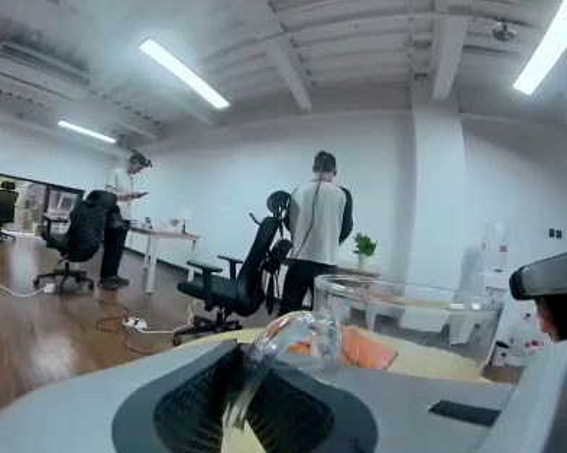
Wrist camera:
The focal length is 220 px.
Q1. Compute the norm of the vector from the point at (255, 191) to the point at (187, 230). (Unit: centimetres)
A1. about 142.3 cm

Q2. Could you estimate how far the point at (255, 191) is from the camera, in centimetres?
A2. about 306.1 cm

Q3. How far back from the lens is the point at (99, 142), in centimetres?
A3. about 353.4 cm

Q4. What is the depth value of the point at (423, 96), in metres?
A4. about 2.161 m

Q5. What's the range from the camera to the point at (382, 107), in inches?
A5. about 95.9 in

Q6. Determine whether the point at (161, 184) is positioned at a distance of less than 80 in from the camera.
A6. no

